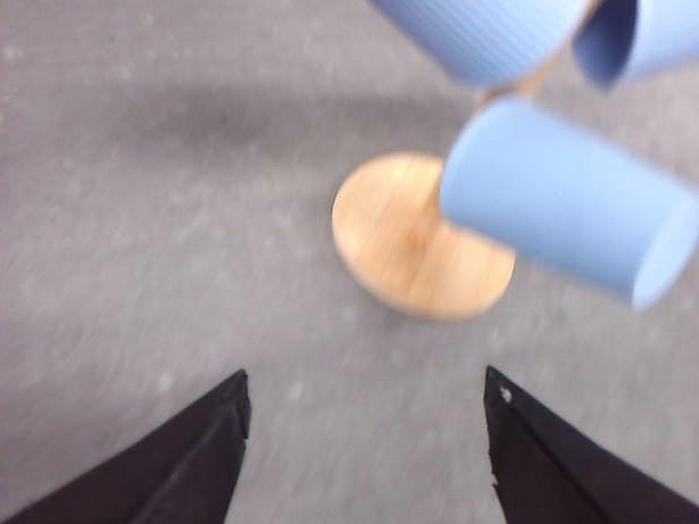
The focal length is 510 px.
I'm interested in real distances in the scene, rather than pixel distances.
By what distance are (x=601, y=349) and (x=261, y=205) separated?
0.287m

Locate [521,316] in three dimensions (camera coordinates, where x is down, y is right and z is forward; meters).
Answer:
(0.043, 0.134, 0.399)

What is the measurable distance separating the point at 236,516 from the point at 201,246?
6.89 inches

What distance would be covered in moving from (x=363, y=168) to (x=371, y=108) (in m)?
0.091

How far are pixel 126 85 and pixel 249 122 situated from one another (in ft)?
0.327

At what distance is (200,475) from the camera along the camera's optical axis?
96mm

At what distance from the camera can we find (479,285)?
392 millimetres

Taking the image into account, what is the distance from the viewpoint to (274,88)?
468 millimetres

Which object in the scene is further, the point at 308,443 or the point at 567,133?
the point at 308,443

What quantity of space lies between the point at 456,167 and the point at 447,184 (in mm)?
11

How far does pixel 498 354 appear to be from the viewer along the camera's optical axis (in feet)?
1.230

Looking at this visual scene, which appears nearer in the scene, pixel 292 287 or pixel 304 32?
pixel 292 287

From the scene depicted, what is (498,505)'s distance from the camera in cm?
31.6

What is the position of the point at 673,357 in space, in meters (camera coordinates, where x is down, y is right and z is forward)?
(0.078, 0.264, 0.414)

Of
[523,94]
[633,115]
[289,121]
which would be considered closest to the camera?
[523,94]

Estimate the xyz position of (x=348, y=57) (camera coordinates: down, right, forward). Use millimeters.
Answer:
(-205, -1, 519)

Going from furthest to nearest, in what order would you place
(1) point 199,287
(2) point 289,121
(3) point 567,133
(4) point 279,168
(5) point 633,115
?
(5) point 633,115, (2) point 289,121, (4) point 279,168, (1) point 199,287, (3) point 567,133

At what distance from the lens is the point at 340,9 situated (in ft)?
1.840

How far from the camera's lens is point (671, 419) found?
0.380 m

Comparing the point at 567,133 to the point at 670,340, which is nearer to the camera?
the point at 567,133

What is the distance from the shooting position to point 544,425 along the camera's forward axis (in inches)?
3.87

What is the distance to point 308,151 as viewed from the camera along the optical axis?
1.436 ft

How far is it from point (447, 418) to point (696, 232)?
0.182m
